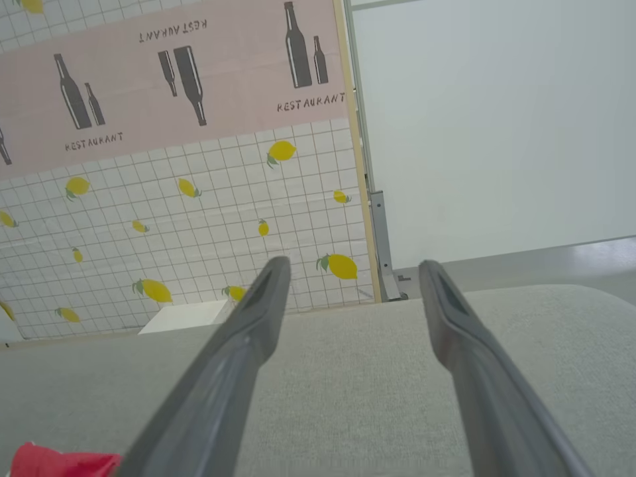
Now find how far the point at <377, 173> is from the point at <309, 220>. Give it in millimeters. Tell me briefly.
Between the point at <309, 220> and the point at <377, 173>, the distance is 282 mm.

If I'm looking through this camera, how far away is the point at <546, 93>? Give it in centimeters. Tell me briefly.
The point at <546, 93> appears at a camera distance of 89.4 cm.

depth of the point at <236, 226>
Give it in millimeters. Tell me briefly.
The camera sees the point at <236, 226> at a depth of 951 mm.

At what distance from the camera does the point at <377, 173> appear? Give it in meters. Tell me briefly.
From the lens, the point at <377, 173> is about 1.027 m away.

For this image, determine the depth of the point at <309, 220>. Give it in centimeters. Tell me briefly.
The z-distance from the camera to the point at <309, 220> is 92.1 cm.

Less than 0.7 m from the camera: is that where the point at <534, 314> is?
yes

